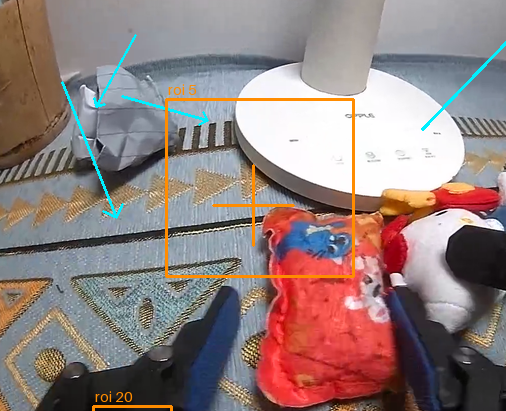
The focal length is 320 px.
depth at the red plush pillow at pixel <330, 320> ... 9.8 centimeters
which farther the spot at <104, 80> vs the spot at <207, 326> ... The spot at <104, 80>
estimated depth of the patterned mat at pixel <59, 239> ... 15.1 centimeters
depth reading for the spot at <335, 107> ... 19.4 centimeters
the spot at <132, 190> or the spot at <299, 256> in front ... The spot at <299, 256>
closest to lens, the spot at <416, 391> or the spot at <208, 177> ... The spot at <416, 391>
